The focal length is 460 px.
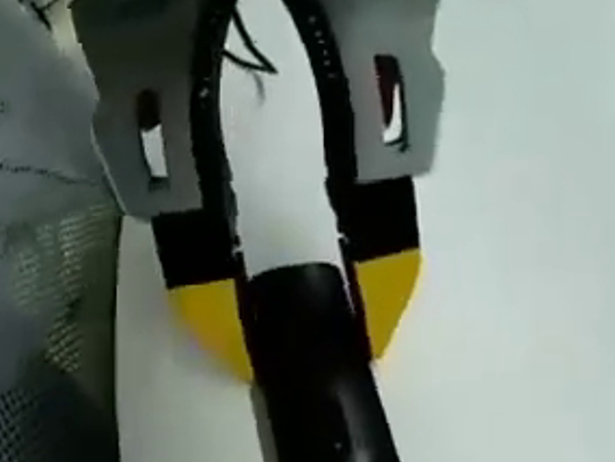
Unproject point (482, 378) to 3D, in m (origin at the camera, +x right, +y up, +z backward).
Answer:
(0.065, -0.054, -0.155)

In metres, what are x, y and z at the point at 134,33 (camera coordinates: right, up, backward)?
(-0.044, 0.052, -0.103)

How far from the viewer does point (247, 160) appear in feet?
0.799

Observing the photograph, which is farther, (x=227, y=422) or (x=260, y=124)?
(x=260, y=124)

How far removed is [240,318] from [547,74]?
12.51 inches

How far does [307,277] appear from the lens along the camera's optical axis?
180 millimetres

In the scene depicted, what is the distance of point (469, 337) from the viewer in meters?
0.167

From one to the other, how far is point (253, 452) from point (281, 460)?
1.1 centimetres

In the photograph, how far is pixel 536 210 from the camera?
0.705 ft

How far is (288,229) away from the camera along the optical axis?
209 millimetres

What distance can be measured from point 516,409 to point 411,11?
139 millimetres

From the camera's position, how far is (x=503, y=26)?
385 mm

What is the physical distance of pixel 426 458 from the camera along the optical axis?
0.137m

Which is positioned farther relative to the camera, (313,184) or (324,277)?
(313,184)

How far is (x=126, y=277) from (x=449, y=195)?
16.0cm

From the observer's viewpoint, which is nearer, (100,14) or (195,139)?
(100,14)

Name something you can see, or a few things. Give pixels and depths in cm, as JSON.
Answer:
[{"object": "remote", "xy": [326, 417], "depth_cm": 14.1}]

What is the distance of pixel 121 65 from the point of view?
107 millimetres
